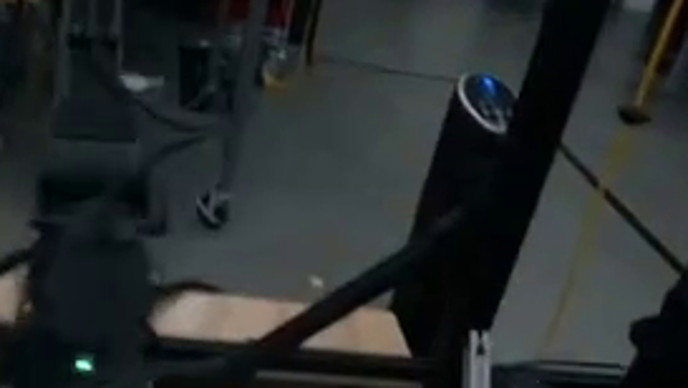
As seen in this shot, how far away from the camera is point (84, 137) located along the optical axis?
495 millimetres

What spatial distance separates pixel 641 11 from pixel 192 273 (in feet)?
16.05

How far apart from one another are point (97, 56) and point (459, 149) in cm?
91.1

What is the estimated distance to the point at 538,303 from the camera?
2.97 meters

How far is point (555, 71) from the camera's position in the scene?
0.68 metres

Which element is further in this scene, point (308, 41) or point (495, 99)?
point (308, 41)

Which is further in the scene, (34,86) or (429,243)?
(34,86)

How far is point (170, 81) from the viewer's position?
140.93 inches

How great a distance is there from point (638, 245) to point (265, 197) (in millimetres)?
1633

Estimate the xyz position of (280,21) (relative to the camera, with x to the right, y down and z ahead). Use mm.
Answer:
(-361, -949, 4634)

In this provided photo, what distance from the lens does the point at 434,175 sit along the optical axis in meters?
1.43

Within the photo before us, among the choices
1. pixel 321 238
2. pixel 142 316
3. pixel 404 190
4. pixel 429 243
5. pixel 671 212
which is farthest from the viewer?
pixel 671 212

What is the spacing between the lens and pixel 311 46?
5.10 metres

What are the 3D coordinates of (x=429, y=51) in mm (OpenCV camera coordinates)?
(561, -948, 5725)

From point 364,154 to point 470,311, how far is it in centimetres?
315.5

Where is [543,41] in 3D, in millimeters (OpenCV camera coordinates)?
(154, -118, 673)

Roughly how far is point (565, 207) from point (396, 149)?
0.83m

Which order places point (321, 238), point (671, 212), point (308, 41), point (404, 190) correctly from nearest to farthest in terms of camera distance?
point (321, 238), point (404, 190), point (671, 212), point (308, 41)

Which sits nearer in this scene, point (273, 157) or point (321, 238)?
point (321, 238)

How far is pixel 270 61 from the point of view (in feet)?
15.50

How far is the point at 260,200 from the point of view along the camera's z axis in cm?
325.2

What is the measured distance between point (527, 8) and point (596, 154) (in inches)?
103.13

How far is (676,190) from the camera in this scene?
440.9 centimetres
